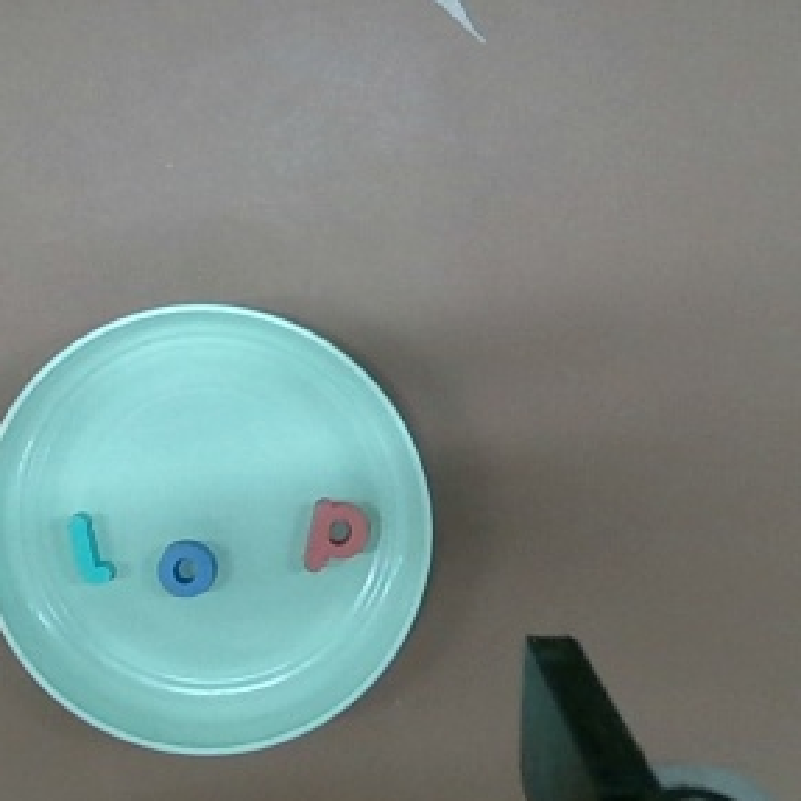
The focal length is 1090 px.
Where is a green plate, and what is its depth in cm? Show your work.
Pixel: (193, 422)
Endpoints: (205, 308), (205, 752)
Size in pixels = 752 − 308 = 444 px
Actual size ≈ 19.5 cm
Depth = focal length × actual size / size in pixels = 1090 × 19.5 / 444 = 47.9 cm
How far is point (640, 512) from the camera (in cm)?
48.6
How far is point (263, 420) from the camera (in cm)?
48.5
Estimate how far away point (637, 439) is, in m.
0.485
